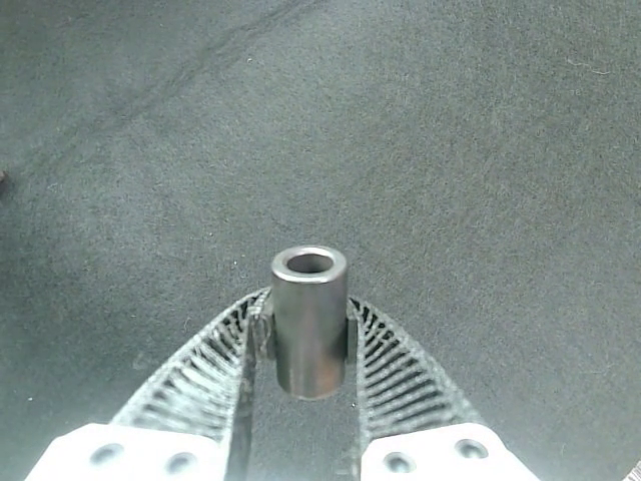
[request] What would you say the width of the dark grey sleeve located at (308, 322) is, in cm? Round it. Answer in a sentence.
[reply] The dark grey sleeve located at (308, 322) measures 2 centimetres across.
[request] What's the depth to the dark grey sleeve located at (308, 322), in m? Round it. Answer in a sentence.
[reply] In camera coordinates, the dark grey sleeve located at (308, 322) has a depth of 0.11 metres.
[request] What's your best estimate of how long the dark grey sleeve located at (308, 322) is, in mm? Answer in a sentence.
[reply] The physical length of the dark grey sleeve located at (308, 322) comes to roughly 42 millimetres.
